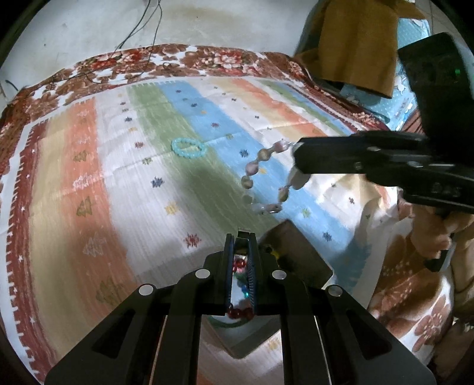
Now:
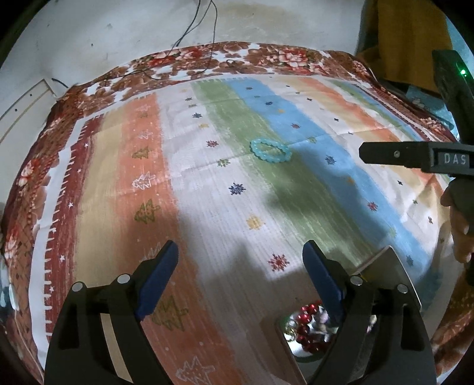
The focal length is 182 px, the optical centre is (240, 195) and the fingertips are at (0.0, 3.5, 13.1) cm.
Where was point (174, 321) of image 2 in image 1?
[113, 296]
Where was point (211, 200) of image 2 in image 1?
[136, 193]
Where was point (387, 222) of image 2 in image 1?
[300, 204]
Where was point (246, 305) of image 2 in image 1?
[167, 276]
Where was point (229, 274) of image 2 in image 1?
[152, 252]
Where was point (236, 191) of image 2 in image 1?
[156, 184]
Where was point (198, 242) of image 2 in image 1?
[126, 229]
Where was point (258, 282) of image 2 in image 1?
[175, 257]
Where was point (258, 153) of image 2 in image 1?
[177, 151]
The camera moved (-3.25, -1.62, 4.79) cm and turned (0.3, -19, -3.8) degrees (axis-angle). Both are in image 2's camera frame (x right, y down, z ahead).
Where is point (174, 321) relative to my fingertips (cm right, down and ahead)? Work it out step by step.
In image 1: (113, 296)
Lens distortion: noticeable, but triangulation still works here
Without the rotation = (113, 296) rotated by (-0.3, 19, 3.8) degrees = (183, 276)
Parallax in y = 276 - 321 = -45 px
Pixels from centre = 276 - 195 = 81 px
Depth = (focal length * move down - pixels from centre * move ahead) / parallax = (182 * (-1.62) - 81 * 4.79) / (-45) = (-294.84 - 387.99) / (-45) = -682.83 / (-45) = 15.2 cm
Right of the camera ≈ -7.1 cm
Down from the camera ≈ 13.5 cm
From the fingertips = (right, down, depth) - fingertips = (-7.1, 13.5, 15.2) - (0.0, 3.5, 13.1) = (-7.1, 10.0, 2.1) cm
Between the fingers? no
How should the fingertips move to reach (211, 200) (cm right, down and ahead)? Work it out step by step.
In image 1: (136, 193)
Lens distortion: too large to triangulate
Depth by eye ≈ 24.5 cm
Right of the camera = (x - centre x) * depth / focal length = (211 - 240) * 24.5 / 182 = -3.9 cm
Down from the camera = (y - centre y) * depth / focal length = (200 - 195) * 24.5 / 182 = 0.7 cm
From the fingertips = (right, down, depth) - fingertips = (-3.9, 0.7, 24.5) - (0.0, 3.5, 13.1) = (-3.9, -2.8, 11.4) cm
Between the fingers? no
